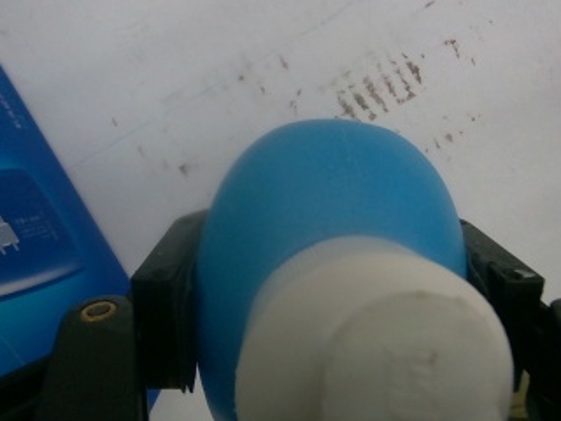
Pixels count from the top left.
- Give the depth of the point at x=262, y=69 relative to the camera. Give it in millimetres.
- 269 mm
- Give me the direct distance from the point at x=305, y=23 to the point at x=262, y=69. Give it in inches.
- 2 in
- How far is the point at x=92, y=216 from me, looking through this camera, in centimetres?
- 27 cm
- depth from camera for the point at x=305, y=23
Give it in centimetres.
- 27 cm
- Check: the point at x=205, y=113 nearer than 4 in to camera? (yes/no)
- no
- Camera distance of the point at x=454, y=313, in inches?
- 2 in
